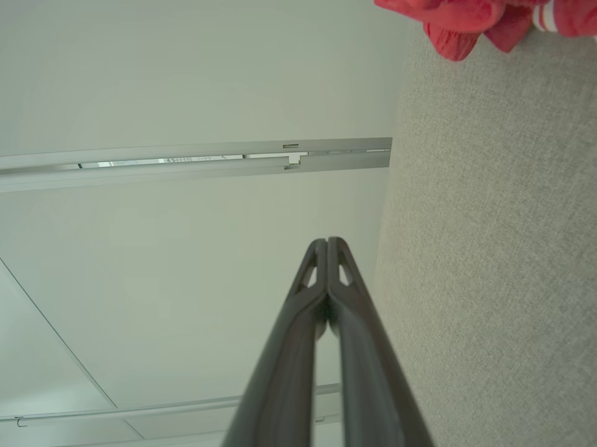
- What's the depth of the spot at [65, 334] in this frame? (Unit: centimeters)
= 79.3
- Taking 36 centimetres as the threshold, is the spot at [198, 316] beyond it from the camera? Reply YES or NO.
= YES
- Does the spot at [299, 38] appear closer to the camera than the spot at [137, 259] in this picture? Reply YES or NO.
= YES
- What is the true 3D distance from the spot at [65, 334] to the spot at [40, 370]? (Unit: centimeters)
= 17.9
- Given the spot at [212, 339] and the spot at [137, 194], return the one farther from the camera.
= spot at [212, 339]
